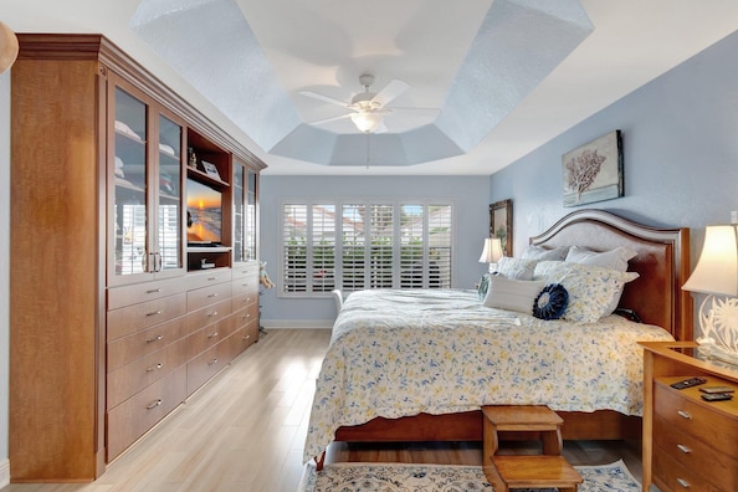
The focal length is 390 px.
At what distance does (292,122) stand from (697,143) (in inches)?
149

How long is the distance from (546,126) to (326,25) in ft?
7.41

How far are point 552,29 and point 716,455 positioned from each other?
2.32m

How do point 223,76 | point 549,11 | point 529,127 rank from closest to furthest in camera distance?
point 549,11
point 223,76
point 529,127

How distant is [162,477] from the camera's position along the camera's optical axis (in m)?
2.24

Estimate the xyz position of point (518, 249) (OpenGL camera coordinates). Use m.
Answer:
(2.02, -0.04, -5.17)

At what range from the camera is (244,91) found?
138 inches

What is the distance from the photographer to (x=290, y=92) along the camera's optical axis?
390 centimetres

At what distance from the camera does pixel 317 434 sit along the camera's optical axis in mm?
2219

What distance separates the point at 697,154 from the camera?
7.60ft

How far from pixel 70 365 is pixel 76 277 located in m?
0.50

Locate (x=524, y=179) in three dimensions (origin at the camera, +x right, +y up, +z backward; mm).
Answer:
(2002, 849, -4927)

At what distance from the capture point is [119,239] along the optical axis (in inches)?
97.1

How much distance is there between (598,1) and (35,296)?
11.0ft

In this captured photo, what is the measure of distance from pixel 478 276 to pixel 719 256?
450 centimetres

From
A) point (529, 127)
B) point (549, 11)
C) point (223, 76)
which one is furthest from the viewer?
point (529, 127)

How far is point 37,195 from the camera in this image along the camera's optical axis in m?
2.25

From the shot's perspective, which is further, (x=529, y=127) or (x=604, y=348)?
(x=529, y=127)

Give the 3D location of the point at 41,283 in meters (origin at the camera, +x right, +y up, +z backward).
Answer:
(-1.85, -0.22, -2.24)

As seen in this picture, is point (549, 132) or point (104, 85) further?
point (549, 132)

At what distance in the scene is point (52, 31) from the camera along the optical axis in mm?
2167

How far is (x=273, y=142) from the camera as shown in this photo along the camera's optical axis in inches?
187

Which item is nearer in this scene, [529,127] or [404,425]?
[404,425]
